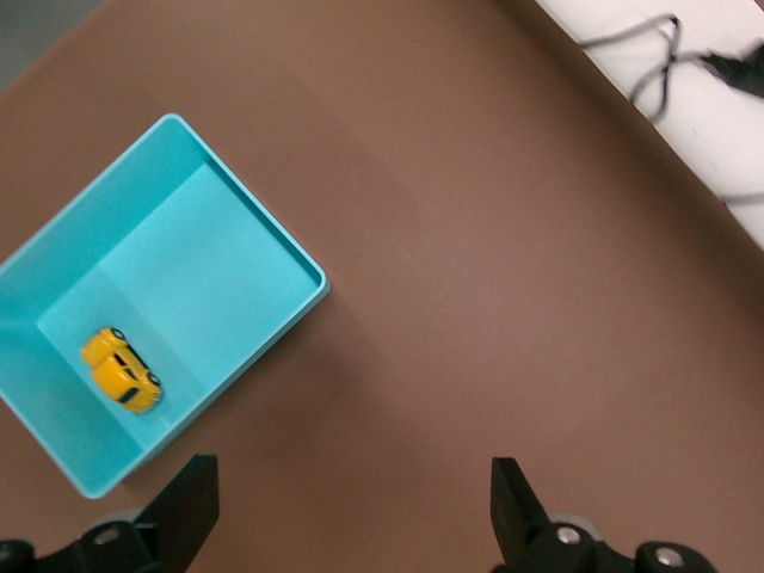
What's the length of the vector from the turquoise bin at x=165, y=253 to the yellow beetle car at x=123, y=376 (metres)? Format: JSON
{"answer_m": 0.150}
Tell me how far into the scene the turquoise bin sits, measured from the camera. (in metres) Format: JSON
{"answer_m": 0.556}
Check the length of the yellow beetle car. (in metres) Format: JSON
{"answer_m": 0.106}
